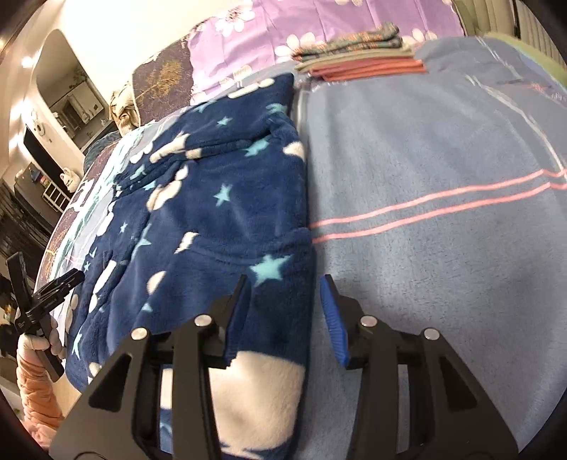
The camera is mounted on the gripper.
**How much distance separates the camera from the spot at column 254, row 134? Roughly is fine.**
Looks like 26 cm.

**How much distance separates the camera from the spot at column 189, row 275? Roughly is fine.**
Looks like 16 cm.

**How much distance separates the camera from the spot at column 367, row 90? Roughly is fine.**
Looks like 26 cm.

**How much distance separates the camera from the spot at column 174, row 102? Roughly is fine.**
Looks like 100 cm.

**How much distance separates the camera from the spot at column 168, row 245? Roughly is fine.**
Looks like 19 cm.

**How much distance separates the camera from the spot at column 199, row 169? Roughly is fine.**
Looks like 27 cm.

